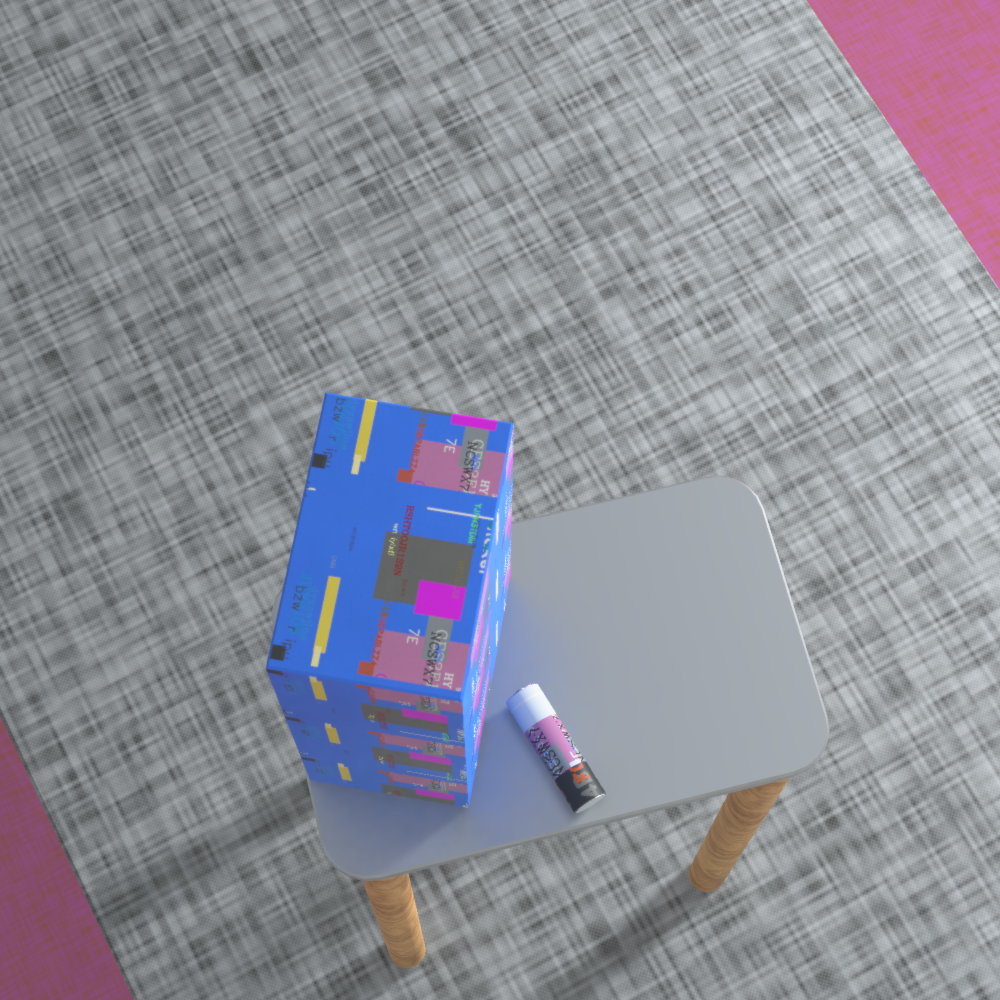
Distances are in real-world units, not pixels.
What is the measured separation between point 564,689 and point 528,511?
1.177 feet

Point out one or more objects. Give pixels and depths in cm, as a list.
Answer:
- box [395, 597]: 67.0 cm

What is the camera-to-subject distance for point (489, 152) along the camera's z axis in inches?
49.64

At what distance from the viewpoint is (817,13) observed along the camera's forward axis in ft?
7.126

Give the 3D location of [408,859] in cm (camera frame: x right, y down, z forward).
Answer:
(-3.5, 13.6, 81.5)

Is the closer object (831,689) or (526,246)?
(831,689)

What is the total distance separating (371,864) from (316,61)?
24.21 inches

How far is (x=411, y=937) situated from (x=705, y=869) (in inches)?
6.10

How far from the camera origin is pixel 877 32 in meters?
2.165

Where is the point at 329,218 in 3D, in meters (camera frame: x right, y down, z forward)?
(-0.098, -0.162, 1.247)

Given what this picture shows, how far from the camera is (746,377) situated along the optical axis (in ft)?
3.987

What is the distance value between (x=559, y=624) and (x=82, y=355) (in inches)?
18.60

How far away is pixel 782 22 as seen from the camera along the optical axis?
1290 mm

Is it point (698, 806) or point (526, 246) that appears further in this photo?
point (526, 246)

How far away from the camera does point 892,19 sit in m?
2.170

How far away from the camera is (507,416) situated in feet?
3.961

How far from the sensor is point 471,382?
121.4cm

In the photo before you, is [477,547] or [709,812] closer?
[477,547]
